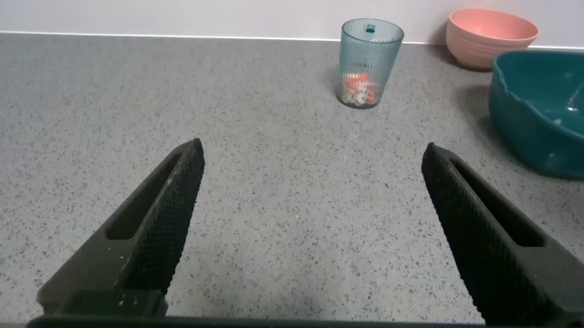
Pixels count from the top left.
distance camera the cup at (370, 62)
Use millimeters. 408 millimeters
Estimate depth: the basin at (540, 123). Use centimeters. 32.5 centimeters
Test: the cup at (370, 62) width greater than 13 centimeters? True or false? False
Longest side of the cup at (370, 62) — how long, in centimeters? 13.8 centimeters
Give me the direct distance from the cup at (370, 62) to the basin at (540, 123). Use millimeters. 209 millimeters
